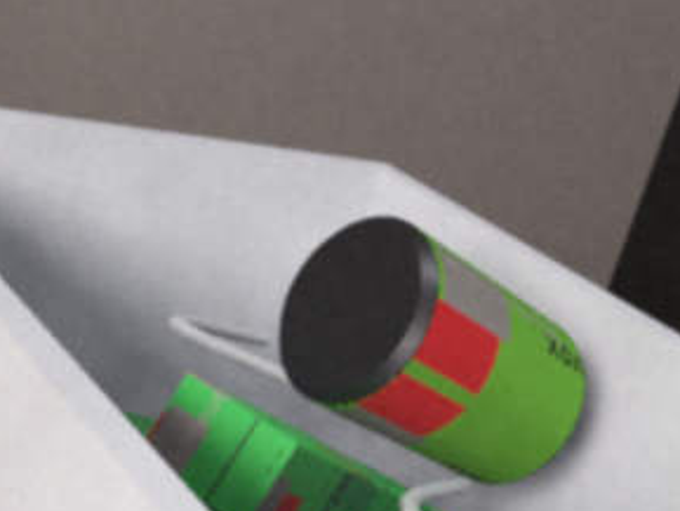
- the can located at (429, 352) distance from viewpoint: 465 millimeters
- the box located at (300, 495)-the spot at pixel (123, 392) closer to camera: the box located at (300, 495)
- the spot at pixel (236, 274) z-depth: 682 millimeters
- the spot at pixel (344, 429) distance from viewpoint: 716 millimeters
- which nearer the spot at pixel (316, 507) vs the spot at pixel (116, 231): the spot at pixel (316, 507)
